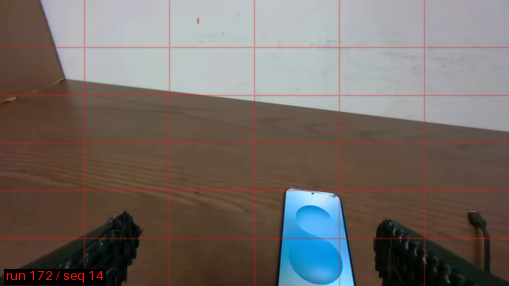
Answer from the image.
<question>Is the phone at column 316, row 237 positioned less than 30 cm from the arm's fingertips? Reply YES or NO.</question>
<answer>YES</answer>
